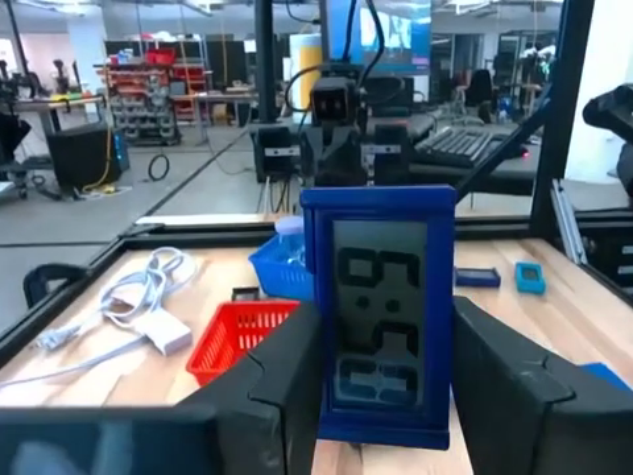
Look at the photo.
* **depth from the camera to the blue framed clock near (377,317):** 9 centimeters
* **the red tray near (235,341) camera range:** 45 centimeters
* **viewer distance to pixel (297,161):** 54 centimeters
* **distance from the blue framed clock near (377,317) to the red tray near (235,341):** 38 centimeters
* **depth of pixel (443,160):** 99 centimeters
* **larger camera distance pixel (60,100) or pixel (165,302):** Pixel (60,100)
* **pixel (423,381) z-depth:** 9 centimeters
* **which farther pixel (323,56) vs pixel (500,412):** Pixel (323,56)
